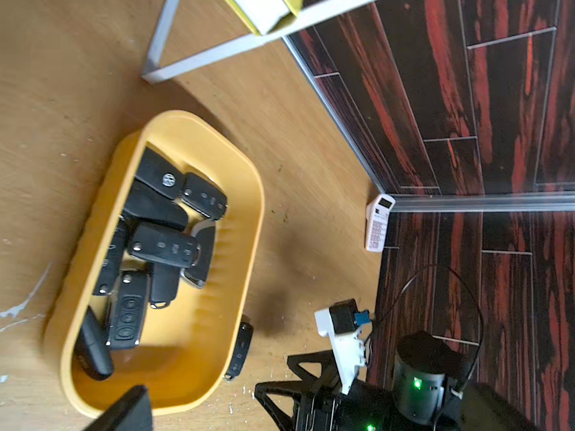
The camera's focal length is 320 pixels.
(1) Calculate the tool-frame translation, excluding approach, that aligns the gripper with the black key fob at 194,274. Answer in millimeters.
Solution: left: 125mm / down: 135mm
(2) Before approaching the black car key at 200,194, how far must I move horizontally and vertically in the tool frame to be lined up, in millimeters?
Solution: left: 119mm / down: 60mm
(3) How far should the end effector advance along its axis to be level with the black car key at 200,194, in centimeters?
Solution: 28.4cm
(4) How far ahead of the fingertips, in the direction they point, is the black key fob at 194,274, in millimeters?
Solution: 241mm
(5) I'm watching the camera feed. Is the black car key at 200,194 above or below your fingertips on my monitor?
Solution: above
